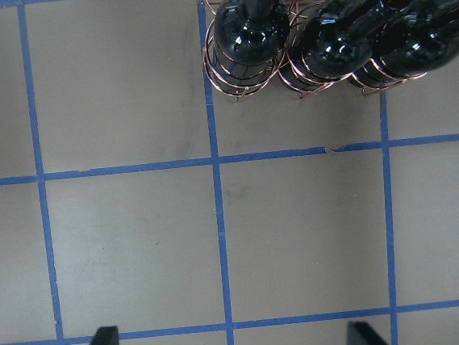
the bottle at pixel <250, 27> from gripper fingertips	10 in
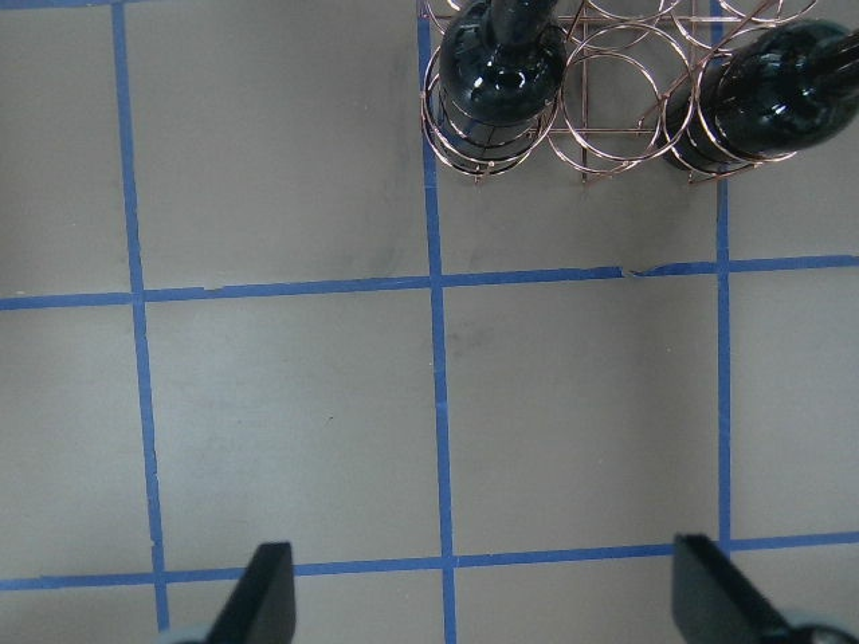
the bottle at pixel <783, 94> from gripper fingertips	12 in
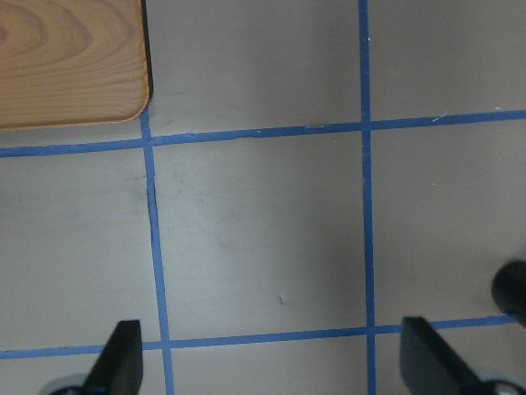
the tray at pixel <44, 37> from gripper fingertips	16 in
